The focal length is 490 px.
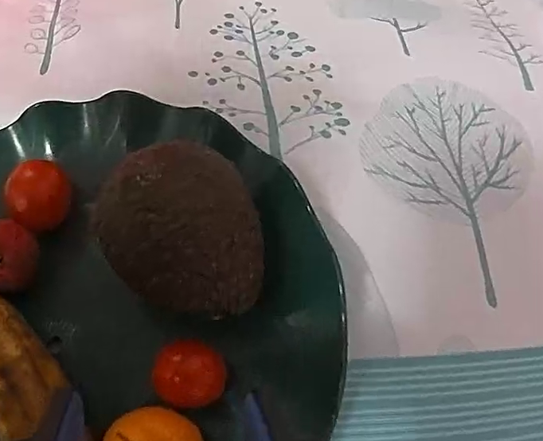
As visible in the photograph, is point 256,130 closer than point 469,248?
No

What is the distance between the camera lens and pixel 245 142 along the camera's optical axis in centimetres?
21.5

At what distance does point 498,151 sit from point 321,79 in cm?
10.3

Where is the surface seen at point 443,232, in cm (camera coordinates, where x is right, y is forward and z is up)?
(8.2, 22.0, -0.4)

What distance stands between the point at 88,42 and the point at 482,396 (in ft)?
0.988

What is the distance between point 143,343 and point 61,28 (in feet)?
0.772

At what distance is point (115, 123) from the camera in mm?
228

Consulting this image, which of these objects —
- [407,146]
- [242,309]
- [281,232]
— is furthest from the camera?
[407,146]

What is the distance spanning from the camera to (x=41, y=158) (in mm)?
229

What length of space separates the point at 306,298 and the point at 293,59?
15.0 centimetres

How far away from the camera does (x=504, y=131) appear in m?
0.245

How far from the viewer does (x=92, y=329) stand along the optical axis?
19.5cm

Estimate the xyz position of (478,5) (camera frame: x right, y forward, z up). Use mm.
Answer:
(149, 292, 147)

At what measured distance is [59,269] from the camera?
0.685 ft

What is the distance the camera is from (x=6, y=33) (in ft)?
1.001

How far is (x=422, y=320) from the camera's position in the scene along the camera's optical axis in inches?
7.96

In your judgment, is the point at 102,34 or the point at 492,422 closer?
the point at 492,422
